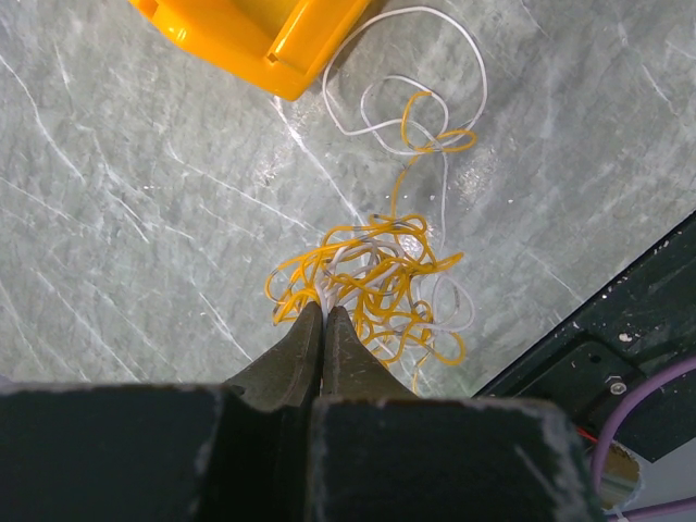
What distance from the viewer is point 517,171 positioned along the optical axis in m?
0.237

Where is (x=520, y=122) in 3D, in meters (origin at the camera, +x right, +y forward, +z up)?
(0.093, 0.226, 0.075)

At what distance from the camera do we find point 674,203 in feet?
0.757

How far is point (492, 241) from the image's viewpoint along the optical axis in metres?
0.256

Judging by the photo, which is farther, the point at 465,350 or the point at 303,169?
the point at 465,350

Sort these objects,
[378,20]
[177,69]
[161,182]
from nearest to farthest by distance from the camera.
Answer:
[378,20], [177,69], [161,182]

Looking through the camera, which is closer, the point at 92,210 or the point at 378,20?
the point at 378,20

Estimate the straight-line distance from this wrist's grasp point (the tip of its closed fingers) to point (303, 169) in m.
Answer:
0.130

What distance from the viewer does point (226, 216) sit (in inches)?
10.85

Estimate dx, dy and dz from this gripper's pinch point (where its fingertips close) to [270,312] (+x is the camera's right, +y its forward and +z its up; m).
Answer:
(-0.048, 0.154, -0.017)

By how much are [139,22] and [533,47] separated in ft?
0.691

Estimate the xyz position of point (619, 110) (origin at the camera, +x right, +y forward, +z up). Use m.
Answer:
(0.140, 0.216, 0.079)

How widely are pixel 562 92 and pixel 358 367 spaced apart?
0.655 feet

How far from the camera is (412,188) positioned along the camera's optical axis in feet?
0.819

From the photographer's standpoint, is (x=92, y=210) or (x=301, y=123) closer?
(x=301, y=123)

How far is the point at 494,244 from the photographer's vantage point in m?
0.256

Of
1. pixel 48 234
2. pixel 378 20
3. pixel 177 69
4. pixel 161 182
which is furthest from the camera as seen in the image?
pixel 48 234

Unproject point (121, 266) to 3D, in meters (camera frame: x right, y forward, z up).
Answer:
(-0.163, 0.306, -0.002)

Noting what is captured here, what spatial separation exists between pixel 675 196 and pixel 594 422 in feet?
0.521

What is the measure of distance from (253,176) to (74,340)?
21.9cm

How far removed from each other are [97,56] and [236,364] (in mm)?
224

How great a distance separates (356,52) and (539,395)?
0.805 feet

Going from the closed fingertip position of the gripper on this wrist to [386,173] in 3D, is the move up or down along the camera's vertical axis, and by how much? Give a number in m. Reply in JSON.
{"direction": "up", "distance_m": 0.070}

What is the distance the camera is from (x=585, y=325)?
0.879 ft

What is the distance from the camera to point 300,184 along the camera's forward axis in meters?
0.259

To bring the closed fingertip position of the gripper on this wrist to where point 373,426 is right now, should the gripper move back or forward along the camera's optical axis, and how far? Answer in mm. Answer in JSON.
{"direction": "back", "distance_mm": 117}

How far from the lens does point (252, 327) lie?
311 millimetres
